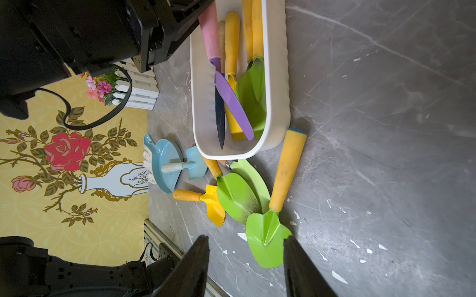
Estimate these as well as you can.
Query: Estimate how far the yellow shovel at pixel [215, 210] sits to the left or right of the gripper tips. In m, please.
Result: I'd say 0.058 metres left.
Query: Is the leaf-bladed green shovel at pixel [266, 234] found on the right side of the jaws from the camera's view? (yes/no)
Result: yes
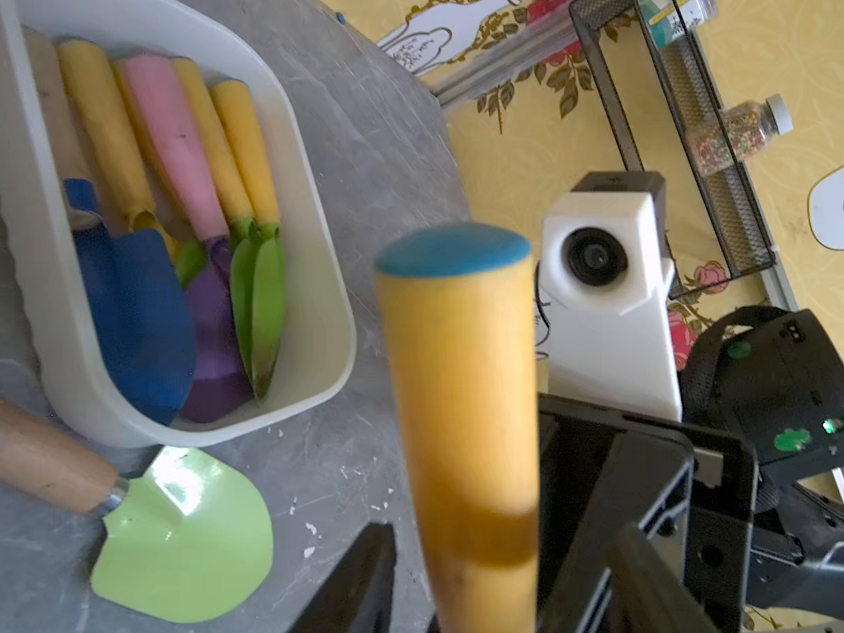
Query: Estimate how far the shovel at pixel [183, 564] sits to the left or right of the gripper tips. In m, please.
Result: I'd say 0.166 metres left.
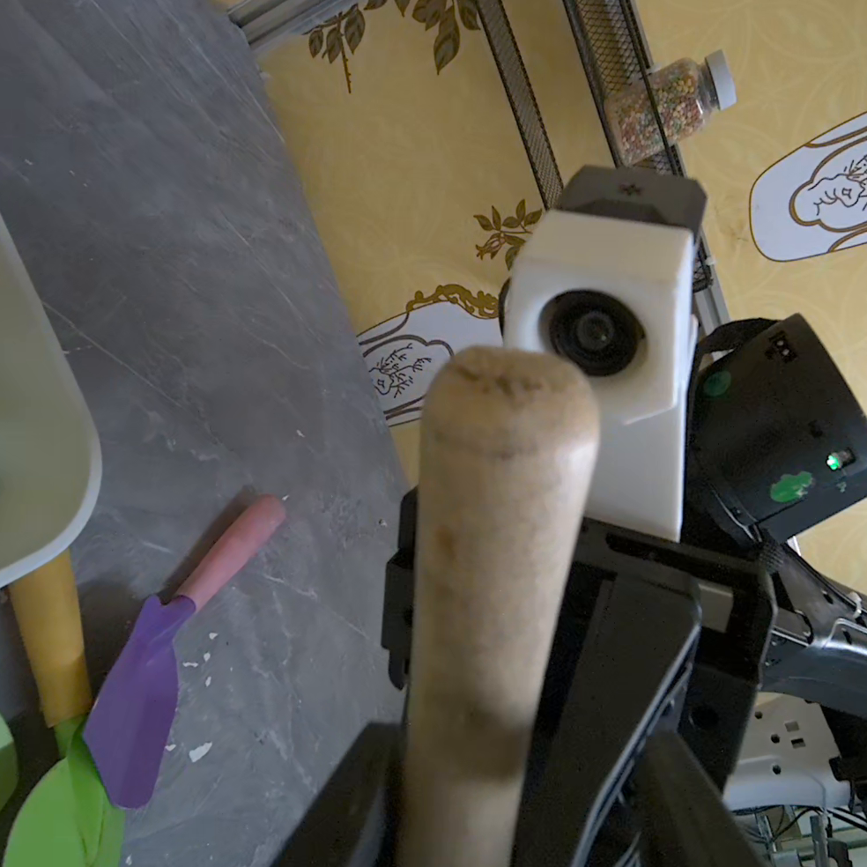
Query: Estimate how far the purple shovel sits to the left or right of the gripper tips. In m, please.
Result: I'd say 0.183 metres left.
